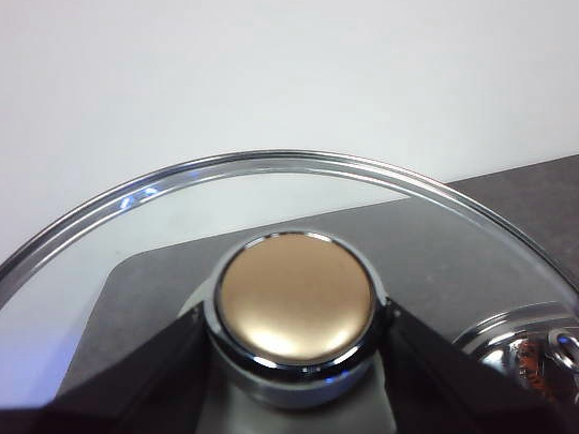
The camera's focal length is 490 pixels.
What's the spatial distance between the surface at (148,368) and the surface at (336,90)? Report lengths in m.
~0.711 m
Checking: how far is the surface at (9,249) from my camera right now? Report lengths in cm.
~85.6 cm
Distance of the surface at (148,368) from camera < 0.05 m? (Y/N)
N
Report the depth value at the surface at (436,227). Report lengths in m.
~0.776 m
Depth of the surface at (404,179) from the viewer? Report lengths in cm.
~25.0 cm
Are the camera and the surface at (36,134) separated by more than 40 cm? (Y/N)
Y
